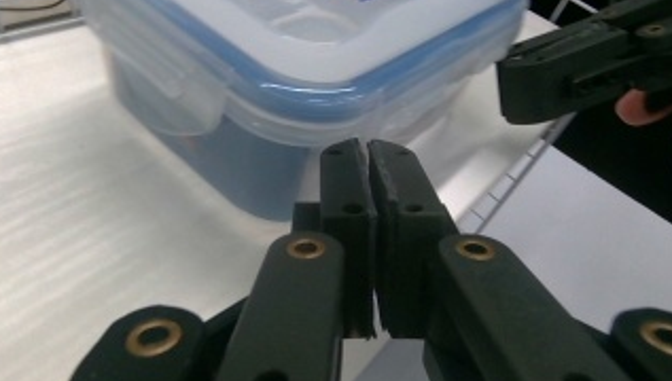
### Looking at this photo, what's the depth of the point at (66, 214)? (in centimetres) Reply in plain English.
Its depth is about 32.7 centimeters.

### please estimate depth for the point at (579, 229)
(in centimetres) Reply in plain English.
The point at (579, 229) sits about 46.6 centimeters away.

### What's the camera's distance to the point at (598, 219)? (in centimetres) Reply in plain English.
Approximately 48.4 centimeters.

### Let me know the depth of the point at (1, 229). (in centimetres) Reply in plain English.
30.8 centimeters, roughly.

